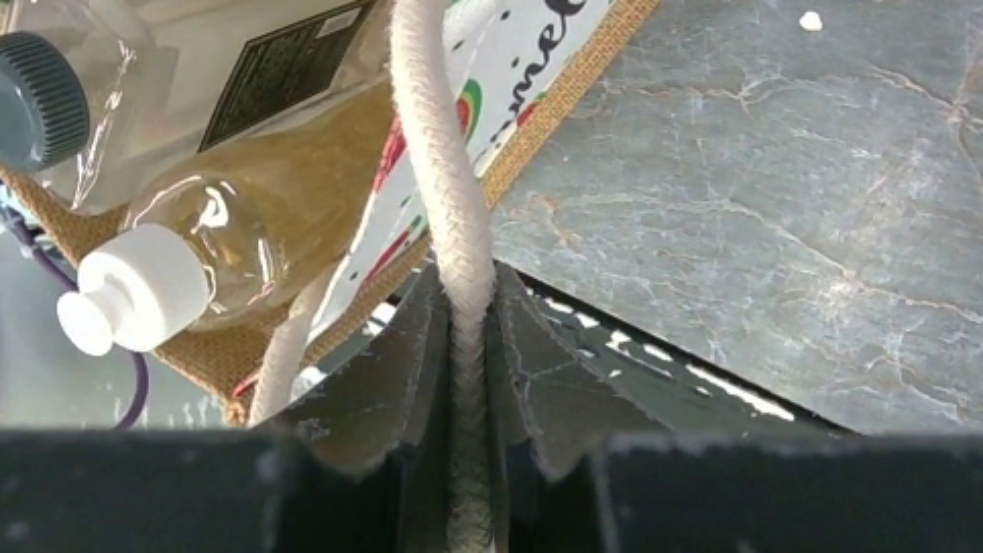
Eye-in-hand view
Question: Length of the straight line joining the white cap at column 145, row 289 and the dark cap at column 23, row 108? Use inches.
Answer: 2.1 in

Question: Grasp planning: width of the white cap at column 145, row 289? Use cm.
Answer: 3.7 cm

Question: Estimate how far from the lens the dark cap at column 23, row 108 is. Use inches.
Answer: 7.6 in

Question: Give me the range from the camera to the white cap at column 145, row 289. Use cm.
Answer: 20.3 cm

